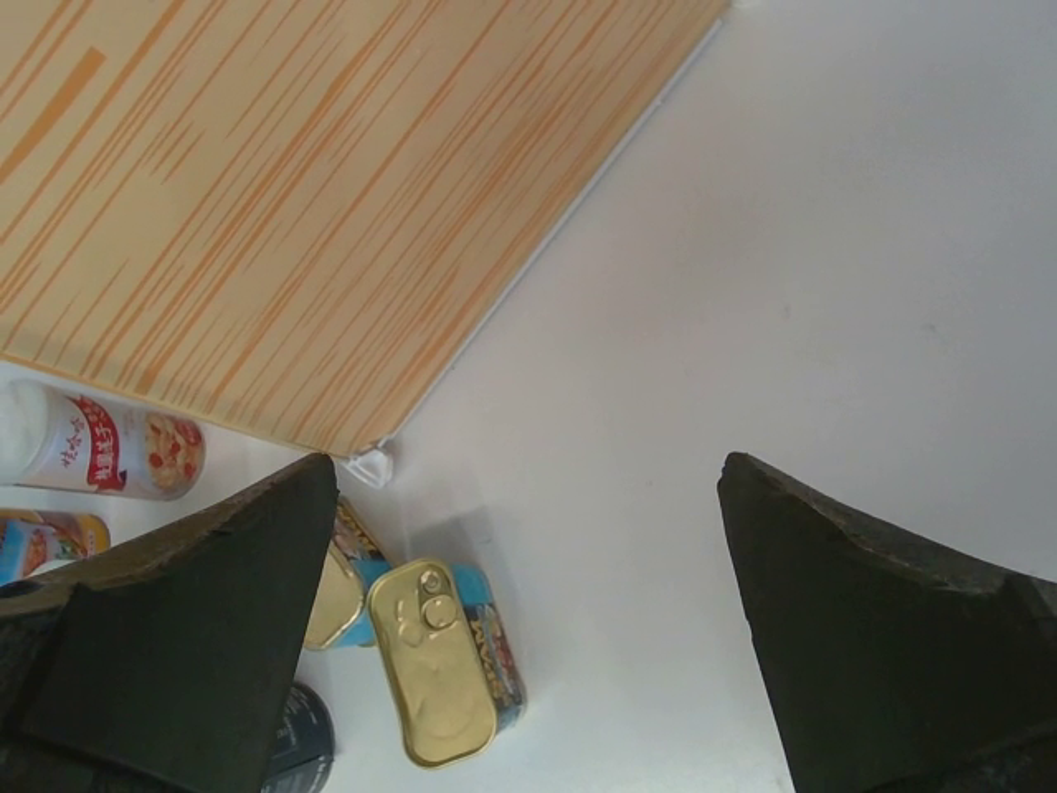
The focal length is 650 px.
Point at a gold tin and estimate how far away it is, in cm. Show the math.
Location: (441, 694)
Edge pixels: (399, 568), (460, 758)
Apparent size = √((460 − 399)² + (758 − 568)²) = 200 px
Actual size ≈ 9.9 cm
Depth = focal length × actual size / apparent size = 650 × 9.9 / 200 = 32.2 cm
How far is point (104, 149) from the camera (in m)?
0.206
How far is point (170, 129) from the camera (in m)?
0.217
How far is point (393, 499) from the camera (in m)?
0.420
